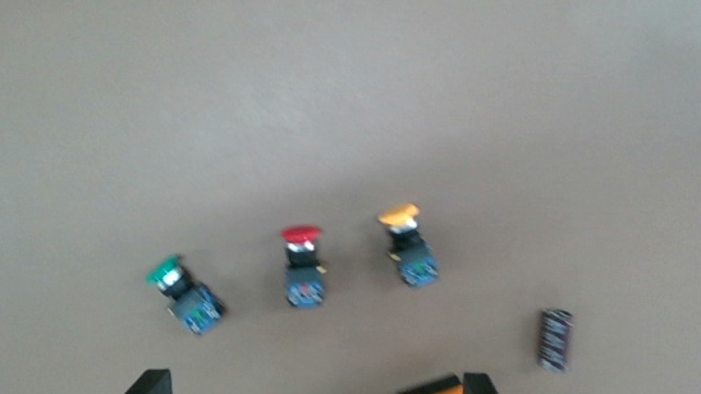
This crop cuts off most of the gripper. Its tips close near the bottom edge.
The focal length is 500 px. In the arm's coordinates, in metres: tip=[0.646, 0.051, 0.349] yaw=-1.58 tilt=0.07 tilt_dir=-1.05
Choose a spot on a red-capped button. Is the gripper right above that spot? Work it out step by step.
Red-capped button: at (298, 234)
Going straight down, the gripper lands at: (320, 235)
Error right in the image ≈ -0.021 m
Error up in the image ≈ 0.005 m
Image right, in the arm's axes = (cos(yaw), sin(yaw)) = (cos(-1.58), sin(-1.58)) = (-0.009, -1.000)
Image up, in the arm's axes = (-sin(yaw), cos(yaw)) = (1.000, -0.009)
Move = error right × image right + error up × image up = -0.021 × (-0.009, -1.000) + 0.005 × (1.000, -0.009) = (0.005, 0.021) m
New position = tip + move = (0.646, 0.051) + (0.005, 0.021) = (0.651, 0.072) m
Length of the move = √(0.005² + 0.021²) = 0.022 m
Lined up (within 0.02 m)? 0.022 ≥ 0.02, so no
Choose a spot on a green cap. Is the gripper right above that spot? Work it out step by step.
Green cap: at (170, 261)
Going straight down, the gripper lands at: (320, 235)
Error right in the image ≈ -0.150 m
Error up in the image ≈ -0.021 m
Image right, in the arm's axes = (cos(yaw), sin(yaw)) = (cos(-1.58), sin(-1.58)) = (-0.009, -1.000)
Image up, in the arm's axes = (-sin(yaw), cos(yaw)) = (1.000, -0.009)
Move = error right × image right + error up × image up = -0.150 × (-0.009, -1.000) + (-0.021) × (1.000, -0.009) = (-0.020, 0.150) m
New position = tip + move = (0.646, 0.051) + (-0.020, 0.150) = (0.626, 0.201) m
Length of the move = √((-0.020)² + 0.150²) = 0.151 m
Lined up (within 0.02 m)? 0.151 ≥ 0.02, so no
